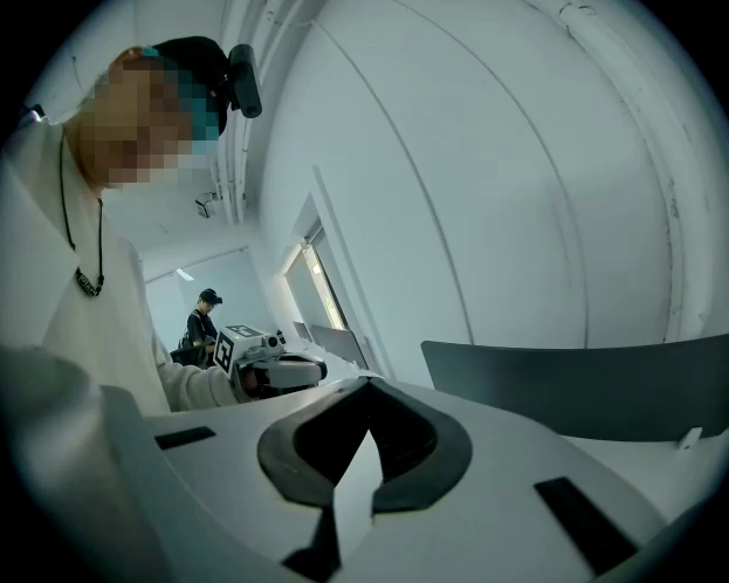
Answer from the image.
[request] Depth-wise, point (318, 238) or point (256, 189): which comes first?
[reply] Point (318, 238).
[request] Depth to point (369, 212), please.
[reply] 62.1 cm.
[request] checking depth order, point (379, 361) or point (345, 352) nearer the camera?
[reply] Point (379, 361).
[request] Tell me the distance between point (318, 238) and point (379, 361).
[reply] 106.2 cm.
